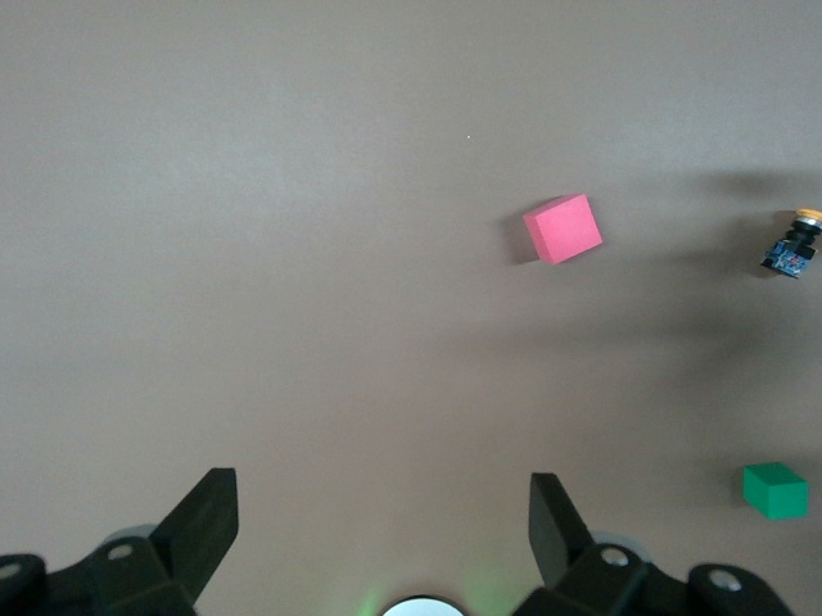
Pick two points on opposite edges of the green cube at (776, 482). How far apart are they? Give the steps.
Physical size ~ 7.3 cm
Opposite edges: (776, 462), (776, 519)
Size in pixels = 519 - 462 = 57 px
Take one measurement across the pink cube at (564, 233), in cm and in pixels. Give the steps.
Physical size ~ 6.5 cm
Opposite edges: (552, 200), (573, 254)
Size in pixels = sqrt((573 - 552)**2 + (254 - 200)**2) = 58 px
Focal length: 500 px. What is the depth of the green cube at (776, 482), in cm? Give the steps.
Depth = focal length * physical size / size in pixels = 500 * 7.3 / 57 = 64.0 cm
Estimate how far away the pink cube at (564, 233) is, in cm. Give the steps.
Depth = focal length * physical size / size in pixels = 500 * 6.5 / 58 = 56.0 cm
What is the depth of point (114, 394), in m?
0.65
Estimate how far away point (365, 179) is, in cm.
59.5
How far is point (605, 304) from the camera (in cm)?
62.8
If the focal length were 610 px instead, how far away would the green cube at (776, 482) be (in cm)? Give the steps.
Depth = focal length * physical size / size in pixels = 610 * 7.3 / 57 = 78.1 cm
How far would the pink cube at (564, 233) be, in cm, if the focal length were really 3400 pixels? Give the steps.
Depth = focal length * physical size / size in pixels = 3400 * 6.5 / 58 = 381.0 cm
